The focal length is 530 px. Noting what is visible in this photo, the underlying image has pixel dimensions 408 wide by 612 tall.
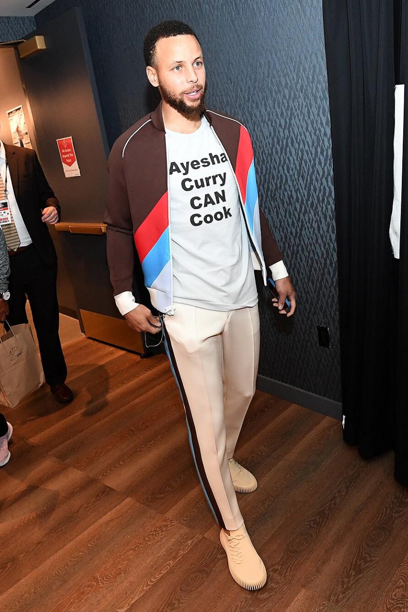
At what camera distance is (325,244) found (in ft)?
7.68

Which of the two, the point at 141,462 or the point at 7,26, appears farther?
the point at 7,26

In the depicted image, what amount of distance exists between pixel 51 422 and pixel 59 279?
2027 mm

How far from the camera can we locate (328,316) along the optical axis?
2.45m

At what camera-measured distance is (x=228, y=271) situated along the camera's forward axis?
1653mm

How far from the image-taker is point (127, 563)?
1.88m

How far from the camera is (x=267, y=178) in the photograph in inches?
96.9

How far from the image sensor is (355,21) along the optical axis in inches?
70.6

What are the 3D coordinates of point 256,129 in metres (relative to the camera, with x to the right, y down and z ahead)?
(0.24, -0.79, 2.40)

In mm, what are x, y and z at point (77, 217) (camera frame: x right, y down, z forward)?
(-849, -591, 3555)

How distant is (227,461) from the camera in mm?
1755

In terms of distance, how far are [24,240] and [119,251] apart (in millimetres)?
1313

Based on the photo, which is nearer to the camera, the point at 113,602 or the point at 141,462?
the point at 113,602

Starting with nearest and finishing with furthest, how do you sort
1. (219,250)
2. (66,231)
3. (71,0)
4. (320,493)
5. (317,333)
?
(219,250) → (320,493) → (317,333) → (71,0) → (66,231)

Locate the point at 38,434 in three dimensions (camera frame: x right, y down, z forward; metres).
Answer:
(-0.88, 0.68, 2.80)

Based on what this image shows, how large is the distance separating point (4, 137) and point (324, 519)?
12.0ft

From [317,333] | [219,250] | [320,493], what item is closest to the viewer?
[219,250]

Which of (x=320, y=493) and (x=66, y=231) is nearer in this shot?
(x=320, y=493)

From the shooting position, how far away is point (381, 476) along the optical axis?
211cm

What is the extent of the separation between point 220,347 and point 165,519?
0.80 m

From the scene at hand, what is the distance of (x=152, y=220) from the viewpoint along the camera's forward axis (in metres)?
1.60

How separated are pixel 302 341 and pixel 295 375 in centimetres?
20

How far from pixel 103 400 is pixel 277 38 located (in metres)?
2.05
